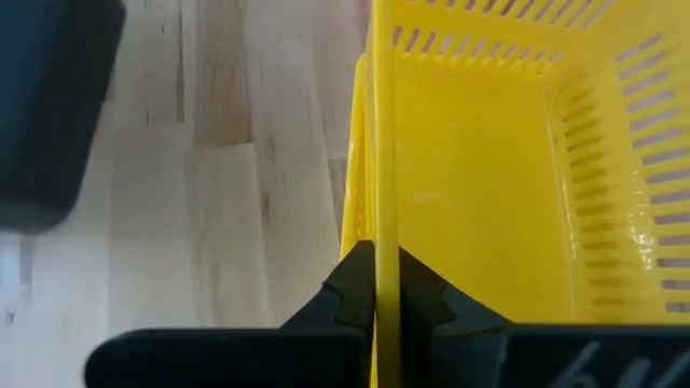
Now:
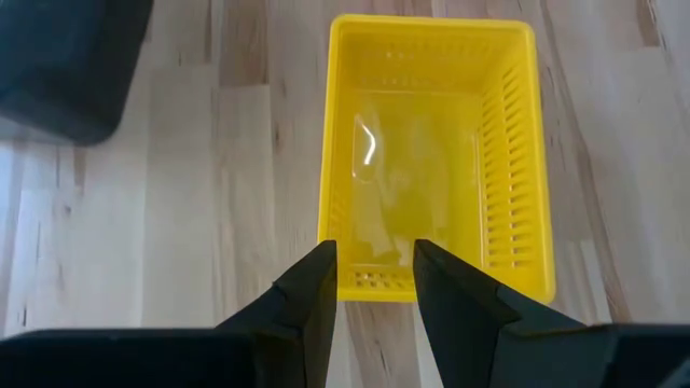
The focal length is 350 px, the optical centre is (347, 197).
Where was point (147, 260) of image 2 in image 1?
hidden
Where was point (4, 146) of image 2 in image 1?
out of view
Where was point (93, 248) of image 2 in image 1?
[41, 364]
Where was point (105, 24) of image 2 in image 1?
[51, 87]
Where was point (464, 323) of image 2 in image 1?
on the gripper
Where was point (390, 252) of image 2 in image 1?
hidden
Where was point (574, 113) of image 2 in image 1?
hidden
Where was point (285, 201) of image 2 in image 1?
[280, 285]
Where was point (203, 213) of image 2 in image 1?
[180, 308]
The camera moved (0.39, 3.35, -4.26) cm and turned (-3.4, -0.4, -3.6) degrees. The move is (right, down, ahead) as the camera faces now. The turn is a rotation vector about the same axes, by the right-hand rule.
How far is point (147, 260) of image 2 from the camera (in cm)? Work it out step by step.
Same point in image 1: hidden, so can't triangulate
Depth by eye ≈ 23.4 cm
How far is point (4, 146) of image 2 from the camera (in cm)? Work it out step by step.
Same point in image 1: out of view, so can't triangulate
Depth by eye ≈ 24.9 cm
